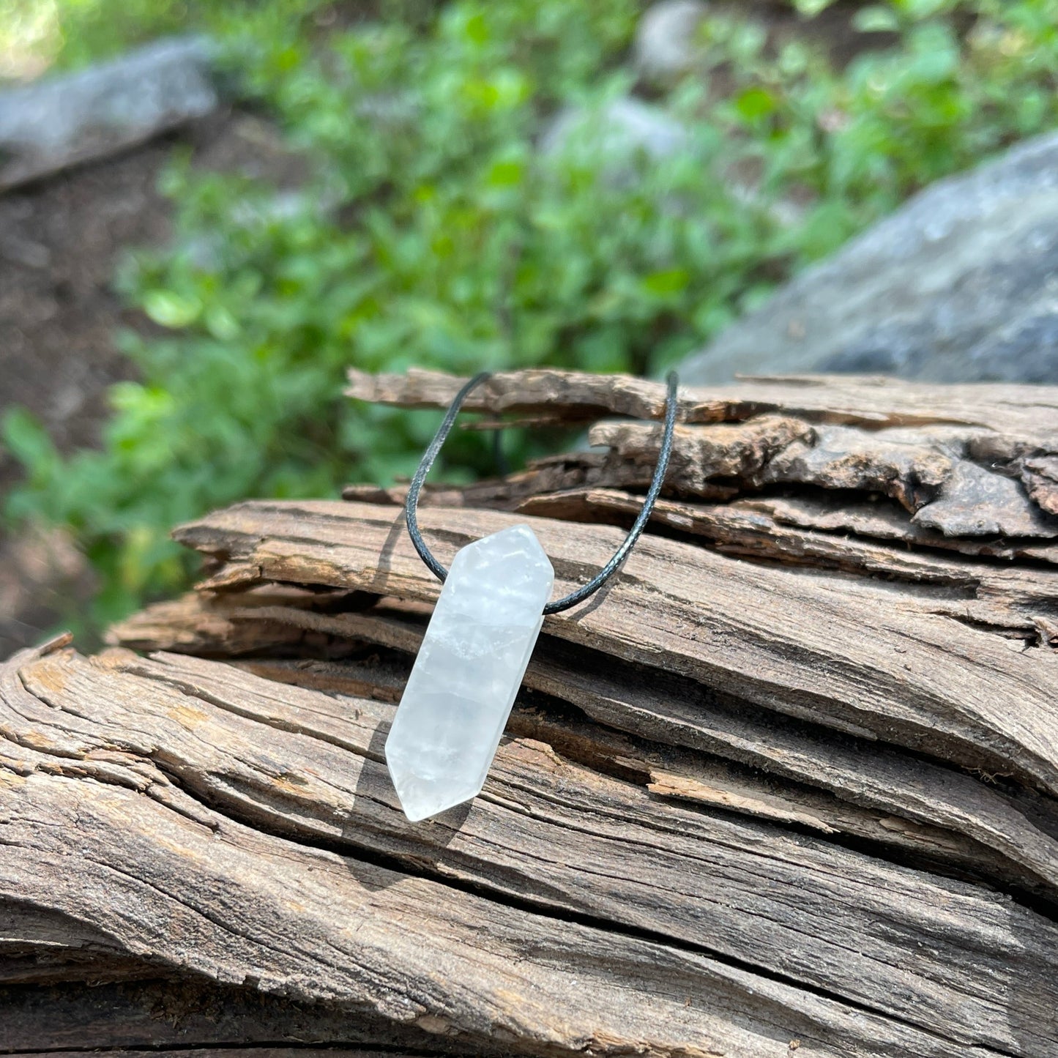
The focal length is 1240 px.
1. Taking depth into account, what's the distance between the waxed cotton cord at (618,553) and the black cord necklace at (482,642)? Say it as you would aloud.
twenty-five millimetres
